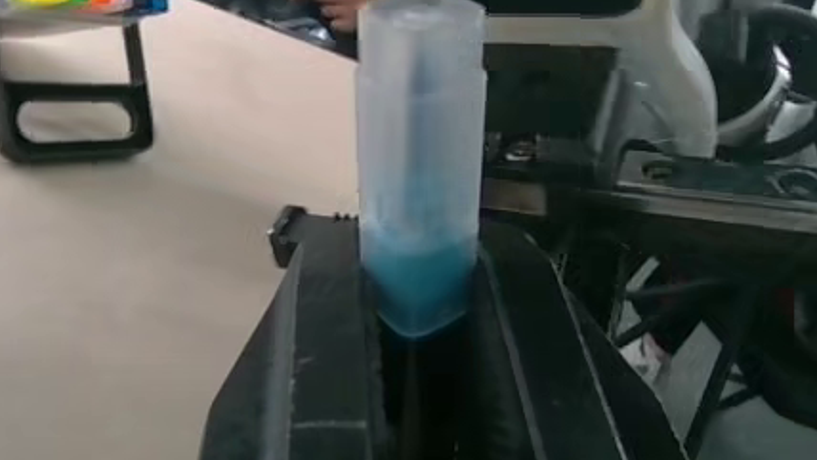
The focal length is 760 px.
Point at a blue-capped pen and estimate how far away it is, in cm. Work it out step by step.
Location: (417, 165)
Endpoints: (357, 165), (481, 165)
Apparent size = 481 - 357 = 124 px
Real size: about 1.2 cm
Distance = focal length * real size / apparent size = 760 * 1.2 / 124 = 7.4 cm
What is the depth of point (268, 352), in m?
0.067
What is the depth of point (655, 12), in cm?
12.2
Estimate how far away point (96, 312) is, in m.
0.265
